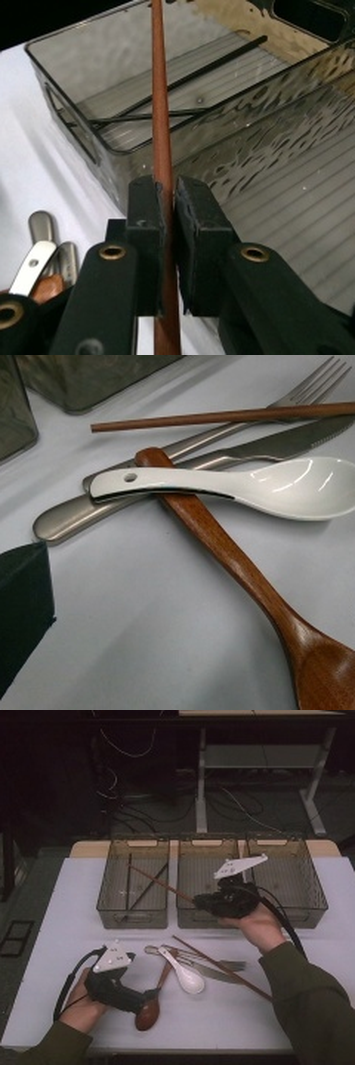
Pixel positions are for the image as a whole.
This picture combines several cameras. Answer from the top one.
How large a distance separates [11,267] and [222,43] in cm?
32.3

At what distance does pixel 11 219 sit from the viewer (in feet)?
0.777

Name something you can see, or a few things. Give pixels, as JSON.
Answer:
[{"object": "brown chopstick", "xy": [160, 104]}]

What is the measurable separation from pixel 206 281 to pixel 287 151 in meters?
0.203

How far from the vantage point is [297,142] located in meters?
0.259

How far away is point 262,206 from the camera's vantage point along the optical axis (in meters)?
0.249

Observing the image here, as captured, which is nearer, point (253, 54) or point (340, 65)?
point (340, 65)

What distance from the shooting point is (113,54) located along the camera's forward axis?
1.020 feet

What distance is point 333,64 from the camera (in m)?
0.262

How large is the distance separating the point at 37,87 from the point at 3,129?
6.7 centimetres

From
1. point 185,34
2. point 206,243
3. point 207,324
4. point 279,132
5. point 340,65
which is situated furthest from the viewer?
point 185,34

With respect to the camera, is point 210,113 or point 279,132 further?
point 279,132

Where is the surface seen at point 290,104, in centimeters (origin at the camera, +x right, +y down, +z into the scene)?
(6.8, -4.5, 20.8)

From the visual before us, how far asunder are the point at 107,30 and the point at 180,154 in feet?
0.533

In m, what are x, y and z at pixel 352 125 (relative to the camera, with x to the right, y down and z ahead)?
(0.152, -0.046, 0.304)

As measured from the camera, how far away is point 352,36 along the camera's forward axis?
25.2 centimetres

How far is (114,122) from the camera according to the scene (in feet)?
0.980

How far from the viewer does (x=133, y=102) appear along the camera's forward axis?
31.9cm
